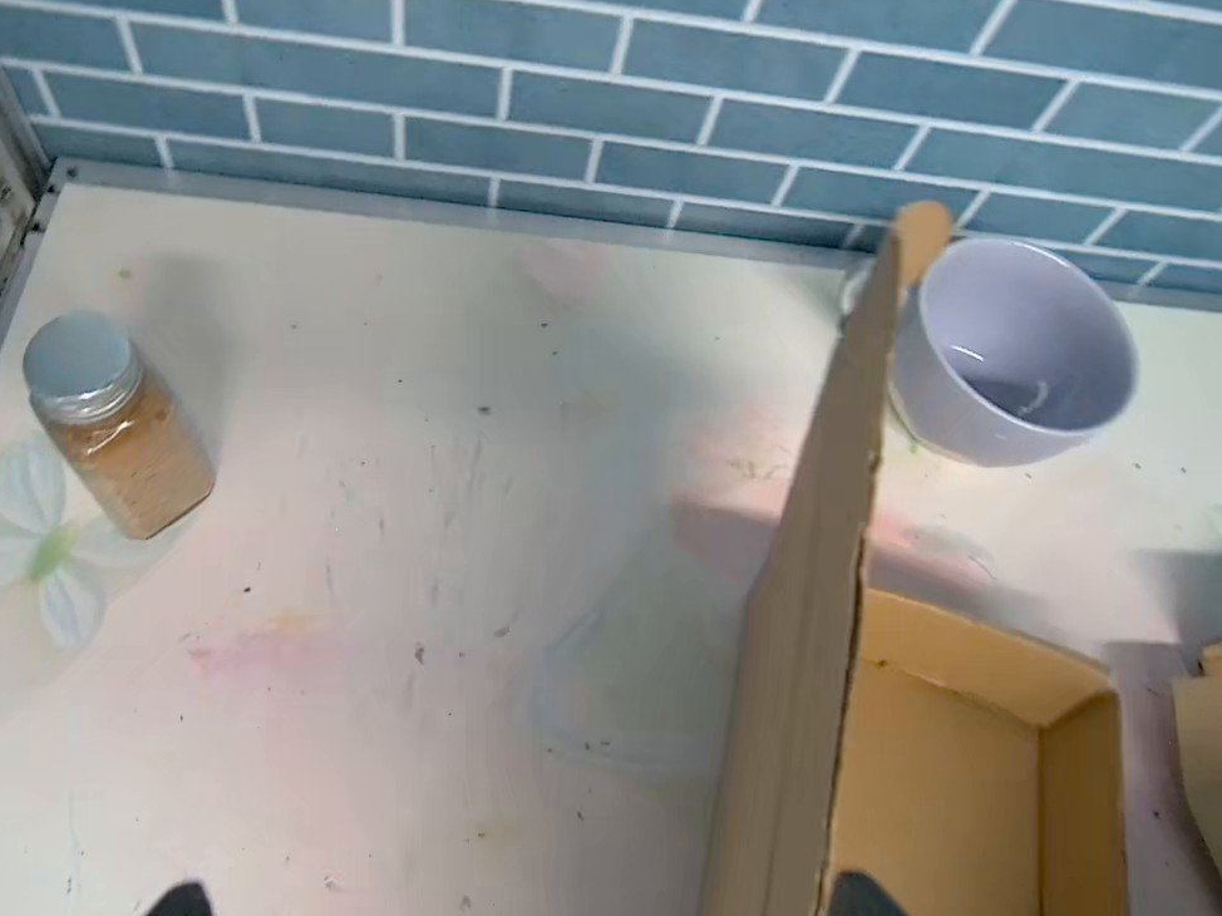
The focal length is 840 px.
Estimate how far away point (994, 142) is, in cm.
51.5
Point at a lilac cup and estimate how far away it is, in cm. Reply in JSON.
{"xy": [1023, 360], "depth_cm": 50.6}
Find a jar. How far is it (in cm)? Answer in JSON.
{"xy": [122, 427], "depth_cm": 36.3}
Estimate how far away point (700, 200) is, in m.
0.573
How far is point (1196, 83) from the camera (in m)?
0.470
